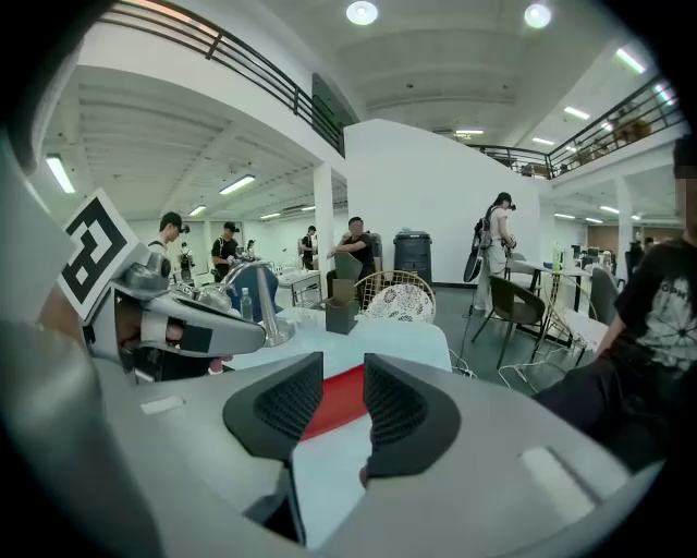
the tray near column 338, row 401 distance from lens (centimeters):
25.6
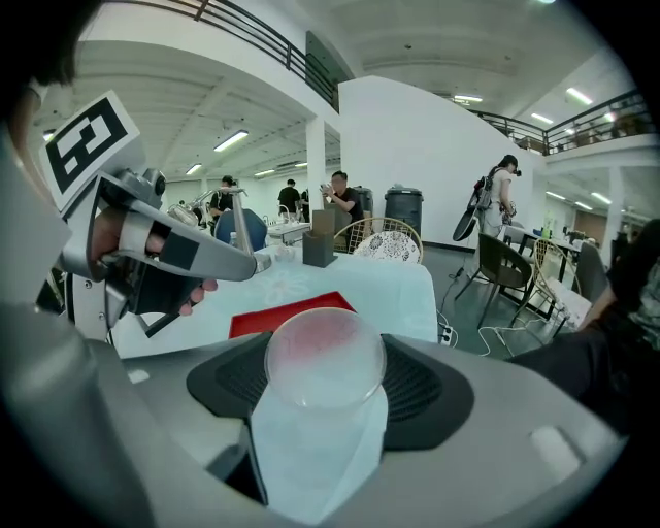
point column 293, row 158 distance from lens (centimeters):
412.5
